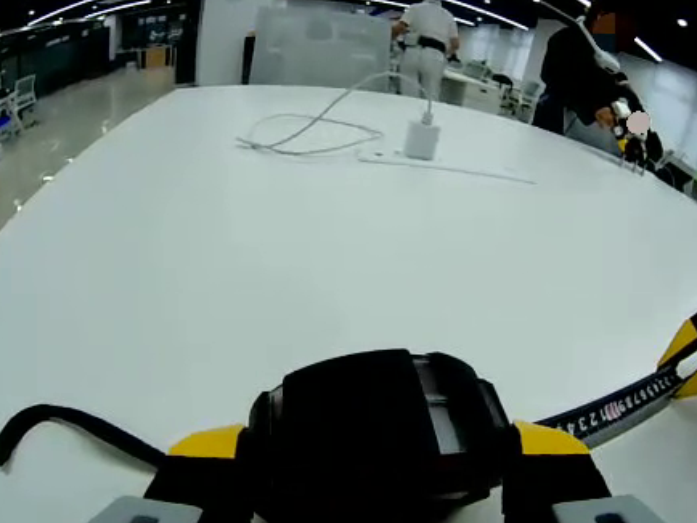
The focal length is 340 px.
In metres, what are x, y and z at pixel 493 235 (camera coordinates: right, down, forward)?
(0.146, -0.028, 0.322)

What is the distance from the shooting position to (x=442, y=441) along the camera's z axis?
0.241 ft

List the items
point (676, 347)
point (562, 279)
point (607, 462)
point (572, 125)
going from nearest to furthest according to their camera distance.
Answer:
point (607, 462), point (676, 347), point (562, 279), point (572, 125)

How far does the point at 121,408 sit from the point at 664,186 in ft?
5.659

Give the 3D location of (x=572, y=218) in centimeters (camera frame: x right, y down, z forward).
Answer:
(31.0, -6.3, 39.9)

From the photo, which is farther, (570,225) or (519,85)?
(519,85)

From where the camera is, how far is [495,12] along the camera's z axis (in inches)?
183.03

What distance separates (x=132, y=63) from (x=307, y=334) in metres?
5.919

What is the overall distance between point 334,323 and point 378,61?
1.023m

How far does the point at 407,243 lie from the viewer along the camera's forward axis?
290 millimetres

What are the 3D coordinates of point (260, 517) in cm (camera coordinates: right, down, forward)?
(-3.8, 10.0, 10.4)

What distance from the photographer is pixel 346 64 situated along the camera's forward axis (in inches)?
37.48

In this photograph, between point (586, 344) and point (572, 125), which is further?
point (572, 125)

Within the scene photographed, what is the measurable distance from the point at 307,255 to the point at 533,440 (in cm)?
20.7

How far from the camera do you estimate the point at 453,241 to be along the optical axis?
30.1cm

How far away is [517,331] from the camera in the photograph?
0.708ft

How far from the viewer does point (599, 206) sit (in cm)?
47.7

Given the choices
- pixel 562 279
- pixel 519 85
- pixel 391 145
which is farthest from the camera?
pixel 519 85

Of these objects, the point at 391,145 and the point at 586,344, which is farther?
the point at 391,145

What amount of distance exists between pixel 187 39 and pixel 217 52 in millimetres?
735

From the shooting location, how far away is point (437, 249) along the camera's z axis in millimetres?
288

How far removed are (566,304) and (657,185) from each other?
4.246 ft

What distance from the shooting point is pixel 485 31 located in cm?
502.6
